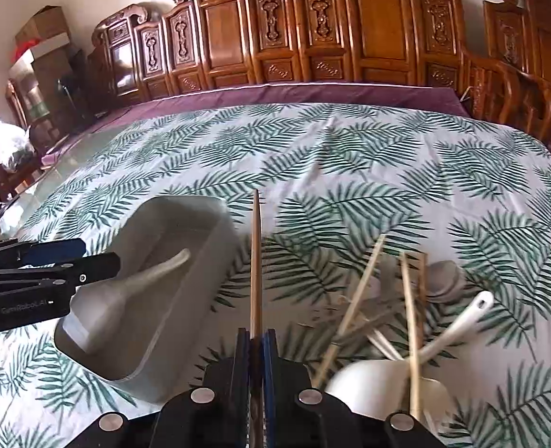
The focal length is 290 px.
Which is the more faraway one, the brown chopstick located at x=256, y=269 or the grey spoon located at x=443, y=278? The grey spoon lies farther out.
Which is the more faraway one, the point at x=430, y=218 or the tray located at x=209, y=249? The point at x=430, y=218 lies farther out.
Which is the more faraway one, the point at x=74, y=83 or the point at x=346, y=332? The point at x=74, y=83 lies farther out.
Which is the more faraway one, the point at x=424, y=308 or the point at x=205, y=107? The point at x=205, y=107 lies farther out.
